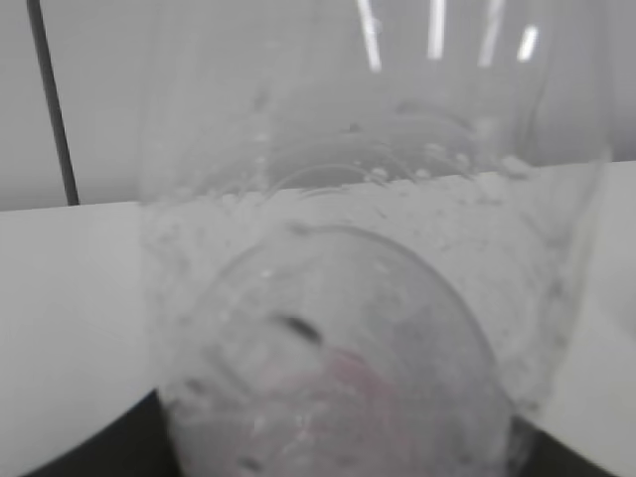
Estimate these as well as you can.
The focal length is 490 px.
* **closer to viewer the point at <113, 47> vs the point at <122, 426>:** the point at <122, 426>
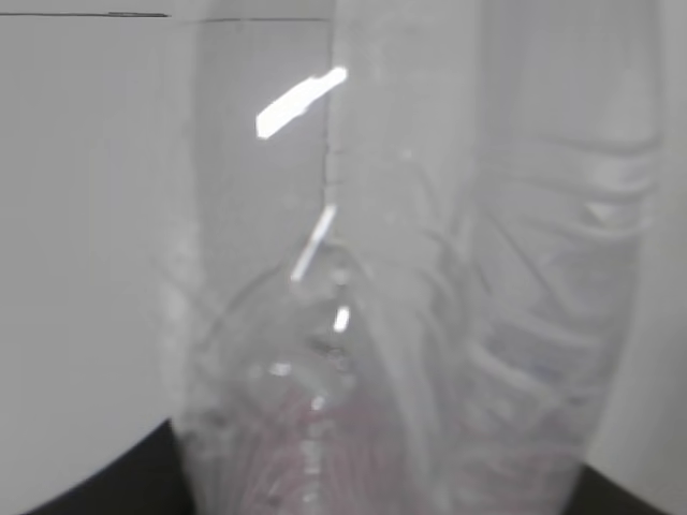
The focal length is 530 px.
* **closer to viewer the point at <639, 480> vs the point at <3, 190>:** the point at <639, 480>
